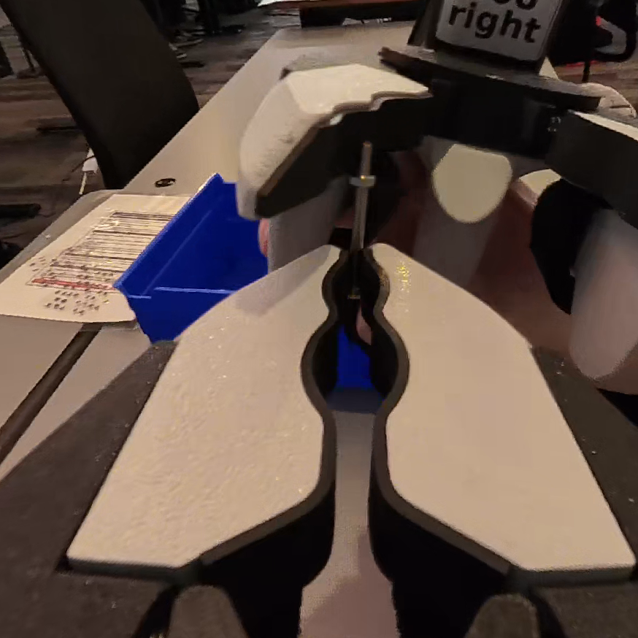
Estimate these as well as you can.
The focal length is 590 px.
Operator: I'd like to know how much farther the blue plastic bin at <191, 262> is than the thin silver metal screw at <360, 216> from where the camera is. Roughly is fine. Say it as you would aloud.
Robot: Forty-four centimetres
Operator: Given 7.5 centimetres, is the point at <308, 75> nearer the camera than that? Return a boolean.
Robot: False
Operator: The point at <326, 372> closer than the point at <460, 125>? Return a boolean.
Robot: True
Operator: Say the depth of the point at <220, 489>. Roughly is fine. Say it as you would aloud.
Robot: Seven centimetres
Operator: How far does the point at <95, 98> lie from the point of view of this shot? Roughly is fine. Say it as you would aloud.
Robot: One hundred twenty centimetres
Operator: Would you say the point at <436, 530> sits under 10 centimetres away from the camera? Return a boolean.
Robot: True
